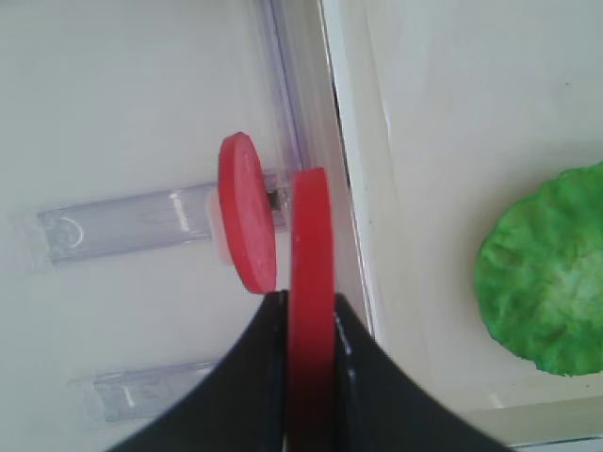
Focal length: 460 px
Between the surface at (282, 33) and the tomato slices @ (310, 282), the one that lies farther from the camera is the surface at (282, 33).
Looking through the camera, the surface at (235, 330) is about 11.4 inches away.
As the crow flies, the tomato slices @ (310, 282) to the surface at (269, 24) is 7.5 inches.
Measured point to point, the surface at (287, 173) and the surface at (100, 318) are 6.0 inches apart.
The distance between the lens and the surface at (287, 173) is 10.3 inches.
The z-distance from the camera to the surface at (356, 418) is 2.6 inches.
